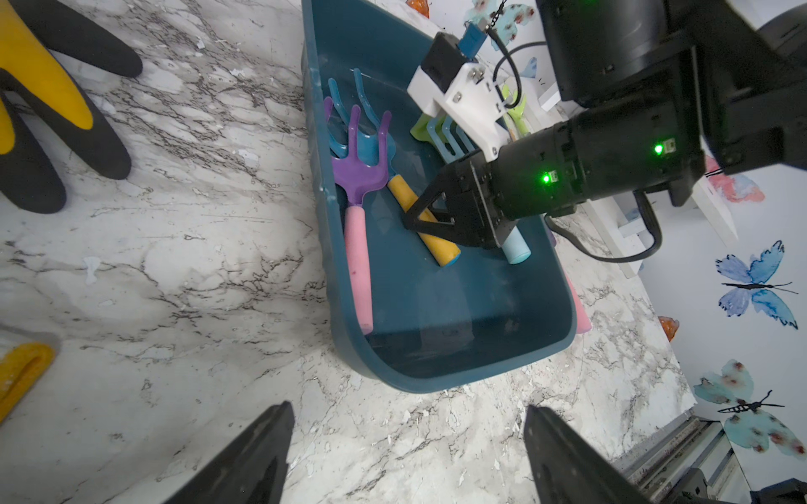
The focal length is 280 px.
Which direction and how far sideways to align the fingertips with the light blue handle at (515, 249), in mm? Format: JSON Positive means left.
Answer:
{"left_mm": -118}
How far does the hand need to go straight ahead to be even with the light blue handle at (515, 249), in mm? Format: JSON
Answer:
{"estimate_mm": 217}
